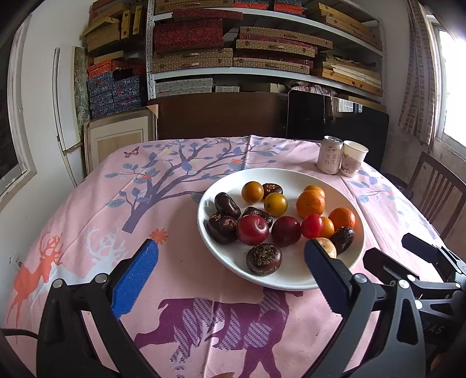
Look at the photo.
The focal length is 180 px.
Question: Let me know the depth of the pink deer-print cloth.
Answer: That's 151 mm.

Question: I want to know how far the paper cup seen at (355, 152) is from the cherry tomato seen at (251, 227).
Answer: Somewhere around 355 mm.

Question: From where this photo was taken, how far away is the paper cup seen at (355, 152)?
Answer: It's roughly 361 mm from the lens.

